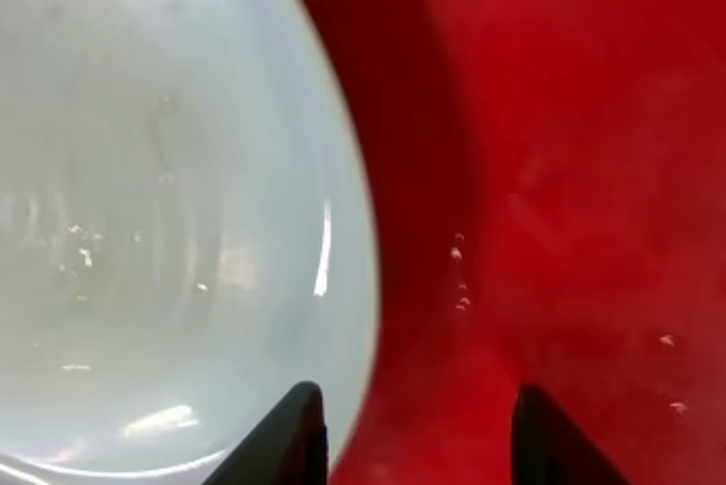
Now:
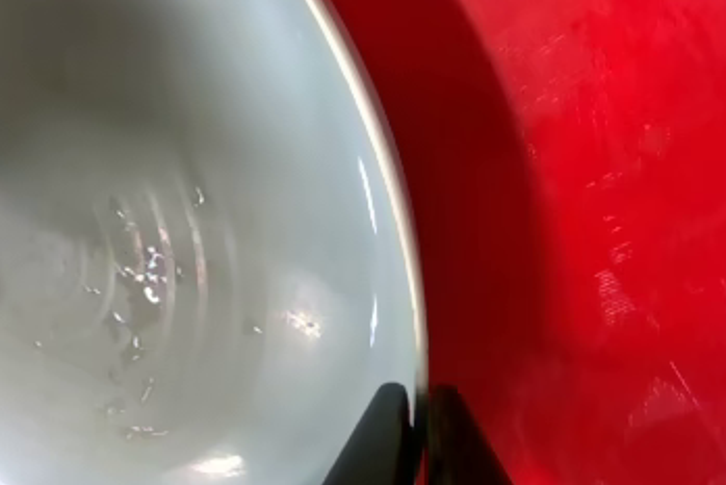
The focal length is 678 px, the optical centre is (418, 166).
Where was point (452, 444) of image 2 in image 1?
on the gripper
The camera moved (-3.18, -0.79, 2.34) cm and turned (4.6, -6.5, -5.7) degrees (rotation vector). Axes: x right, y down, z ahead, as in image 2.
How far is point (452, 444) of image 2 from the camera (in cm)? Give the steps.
Match in image 1: it moves with the camera, so can't triangulate
Estimated depth ≈ 7.2 cm
